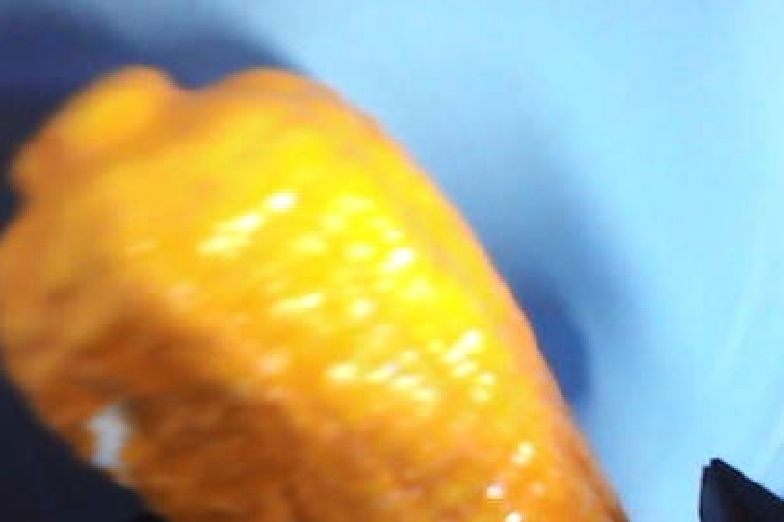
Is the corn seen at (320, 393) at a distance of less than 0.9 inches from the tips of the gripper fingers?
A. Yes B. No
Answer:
B.
